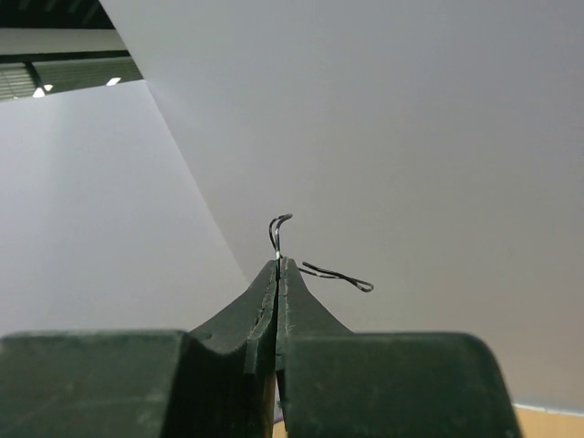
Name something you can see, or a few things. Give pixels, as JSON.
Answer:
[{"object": "thin cable", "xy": [276, 229]}]

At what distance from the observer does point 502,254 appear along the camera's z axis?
0.583m

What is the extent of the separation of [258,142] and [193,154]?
219 mm

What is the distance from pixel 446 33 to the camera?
48.3 centimetres

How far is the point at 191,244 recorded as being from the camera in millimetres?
867

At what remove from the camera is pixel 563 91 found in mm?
445

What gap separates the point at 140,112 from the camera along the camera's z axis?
83.2 cm

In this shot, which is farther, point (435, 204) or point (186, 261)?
point (186, 261)

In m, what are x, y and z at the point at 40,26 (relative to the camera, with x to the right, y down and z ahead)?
(-1.667, -1.288, 2.347)

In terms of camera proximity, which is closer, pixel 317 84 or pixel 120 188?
pixel 317 84

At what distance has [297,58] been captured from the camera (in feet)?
2.033

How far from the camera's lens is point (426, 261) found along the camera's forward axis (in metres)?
0.666

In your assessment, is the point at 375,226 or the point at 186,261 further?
the point at 186,261

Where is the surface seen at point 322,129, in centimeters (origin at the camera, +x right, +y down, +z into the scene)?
(5.2, -16.8, 65.5)

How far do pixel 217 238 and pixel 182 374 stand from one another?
0.912m

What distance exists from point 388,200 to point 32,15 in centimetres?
281.3

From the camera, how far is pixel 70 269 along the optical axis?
0.673m

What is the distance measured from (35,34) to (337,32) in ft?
9.036
